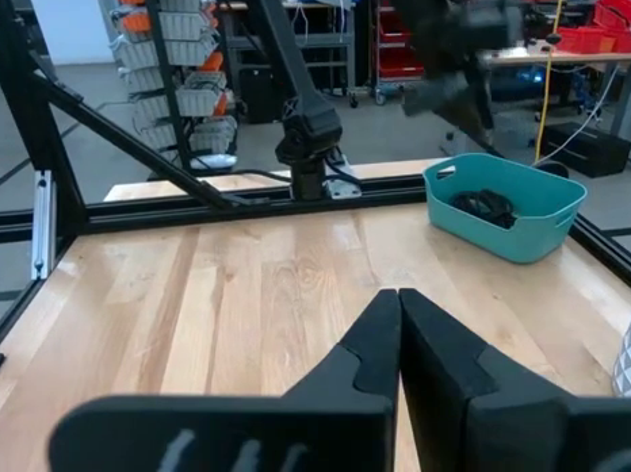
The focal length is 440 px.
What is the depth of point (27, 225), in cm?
63.3
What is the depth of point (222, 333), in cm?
45.8
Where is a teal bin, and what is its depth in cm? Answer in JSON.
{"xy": [545, 195], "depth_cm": 62.1}
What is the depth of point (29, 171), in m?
3.033
